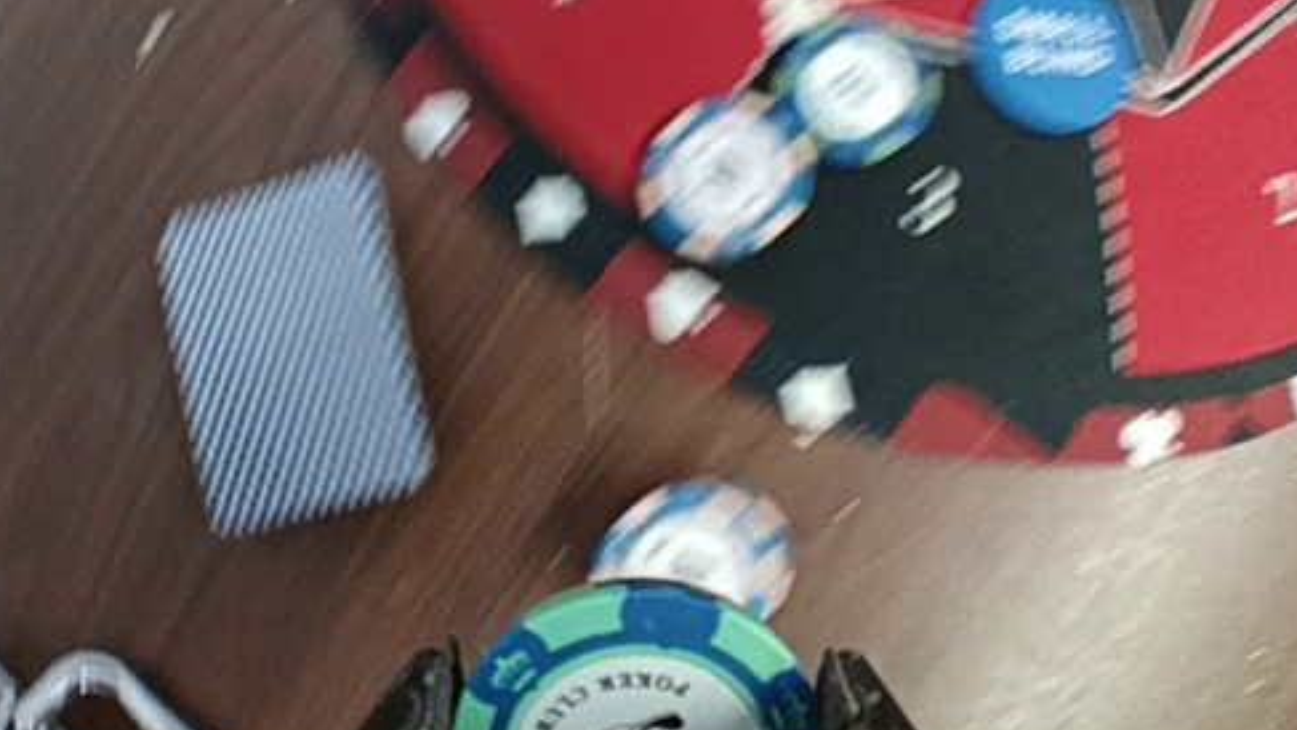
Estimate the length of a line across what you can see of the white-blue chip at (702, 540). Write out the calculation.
Actual span ≈ 4.0 cm
Endpoints: (617, 522), (791, 560)
Apparent span = √((791 − 617)² + (560 − 522)²) = 178 px
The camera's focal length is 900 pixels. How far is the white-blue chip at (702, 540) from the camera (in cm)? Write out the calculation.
Distance = focal length × actual span ÷ apparent span = 900 × 4.0 ÷ 178 = 20.2 cm
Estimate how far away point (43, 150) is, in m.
0.259
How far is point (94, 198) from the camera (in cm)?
25.3
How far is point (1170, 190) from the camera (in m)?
0.222
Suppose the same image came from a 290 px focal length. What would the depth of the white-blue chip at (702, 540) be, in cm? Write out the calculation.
Distance = focal length × actual span ÷ apparent span = 290 × 4.0 ÷ 178 = 6.5 cm
